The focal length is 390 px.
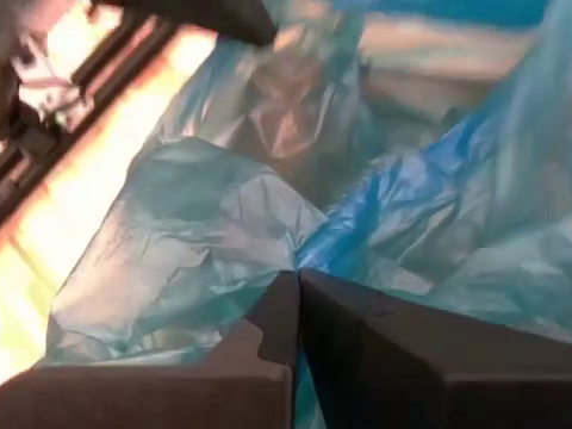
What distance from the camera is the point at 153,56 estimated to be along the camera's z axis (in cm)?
51.0

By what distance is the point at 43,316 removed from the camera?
446mm

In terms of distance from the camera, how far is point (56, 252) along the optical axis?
46.4 centimetres

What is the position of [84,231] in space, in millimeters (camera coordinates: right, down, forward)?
(-252, 22, 463)

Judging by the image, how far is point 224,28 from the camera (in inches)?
6.80

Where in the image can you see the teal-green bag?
(293, 255)

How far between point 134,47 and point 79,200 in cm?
22.0

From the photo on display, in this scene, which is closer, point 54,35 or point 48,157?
point 48,157

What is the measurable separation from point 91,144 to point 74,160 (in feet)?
0.10

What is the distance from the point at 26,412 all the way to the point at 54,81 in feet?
1.89

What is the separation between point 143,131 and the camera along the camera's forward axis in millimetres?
482

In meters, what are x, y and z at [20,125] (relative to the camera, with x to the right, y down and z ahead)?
(-0.315, -0.105, 0.434)

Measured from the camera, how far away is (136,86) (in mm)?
504

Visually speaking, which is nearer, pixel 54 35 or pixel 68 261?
pixel 68 261

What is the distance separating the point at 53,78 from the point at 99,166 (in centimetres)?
14.5

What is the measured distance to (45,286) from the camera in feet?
1.49

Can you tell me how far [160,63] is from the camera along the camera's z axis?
0.51m

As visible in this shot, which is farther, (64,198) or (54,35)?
(54,35)
